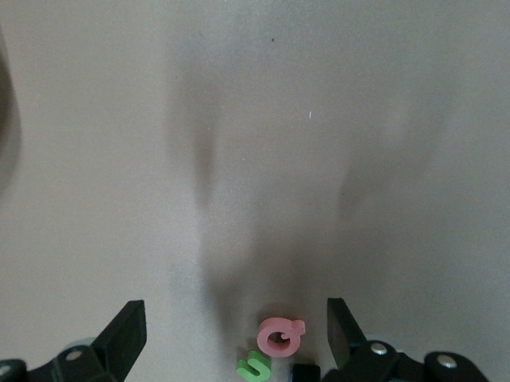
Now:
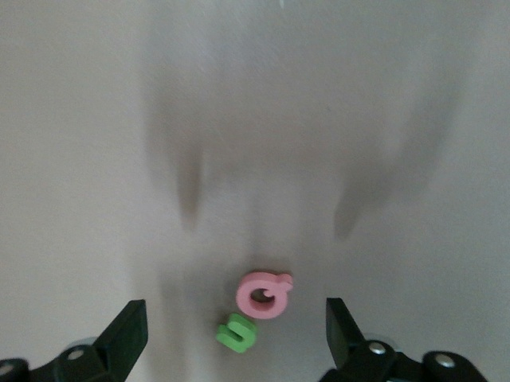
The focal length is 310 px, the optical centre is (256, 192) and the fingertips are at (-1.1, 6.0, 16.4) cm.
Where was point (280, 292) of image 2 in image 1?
[294, 335]
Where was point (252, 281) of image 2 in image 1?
[271, 325]
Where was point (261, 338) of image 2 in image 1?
[276, 374]
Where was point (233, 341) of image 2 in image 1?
[250, 374]
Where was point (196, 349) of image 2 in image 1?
[218, 380]
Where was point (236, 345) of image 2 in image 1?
[253, 378]
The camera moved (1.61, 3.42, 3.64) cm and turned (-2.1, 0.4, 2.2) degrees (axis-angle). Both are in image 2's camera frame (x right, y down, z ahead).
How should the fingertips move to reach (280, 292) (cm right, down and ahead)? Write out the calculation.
In image 1: (294, 335)
Lens distortion: small
Without the rotation = (294, 335) rotated by (2.1, -0.4, -2.2) degrees = (296, 320)
Disparity in y = 320 - 292 = 28 px
Pixels from centre = 320 - 192 = 128 px
Depth = (focal length * move down - pixels from centre * move ahead) / disparity = (310 * 3.42 - 128 * 3.64) / 28 = (1060.2 - 465.92) / 28 = 594.28 / 28 = 21.2 cm
Right of the camera = (x - centre x) * depth / focal length = (280 - 256) * 21.2 / 310 = 1.6 cm
Down from the camera = (y - centre y) * depth / focal length = (292 - 192) * 21.2 / 310 = 6.8 cm
Offset = (right, down, depth) - fingertips = (1.6, 6.8, 21.2) - (-1.1, 6.0, 16.4) = (2.7, 0.8, 4.8) cm
Between the fingers? no
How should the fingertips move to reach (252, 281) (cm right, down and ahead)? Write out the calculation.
In image 1: (271, 325)
Lens distortion: small
Without the rotation = (271, 325) rotated by (2.1, -0.4, -2.2) degrees = (273, 311)
Disparity in y = 311 - 281 = 30 px
Pixels from centre = 311 - 192 = 119 px
Depth = (focal length * move down - pixels from centre * move ahead) / disparity = (310 * 3.42 - 119 * 3.64) / 30 = (1060.2 - 433.16) / 30 = 627.04 / 30 = 20.9 cm
Right of the camera = (x - centre x) * depth / focal length = (252 - 256) * 20.9 / 310 = -0.3 cm
Down from the camera = (y - centre y) * depth / focal length = (281 - 192) * 20.9 / 310 = 6.0 cm
Offset = (right, down, depth) - fingertips = (-0.3, 6.0, 20.9) - (-1.1, 6.0, 16.4) = (0.8, 0.0, 4.5) cm
Between the fingers? no
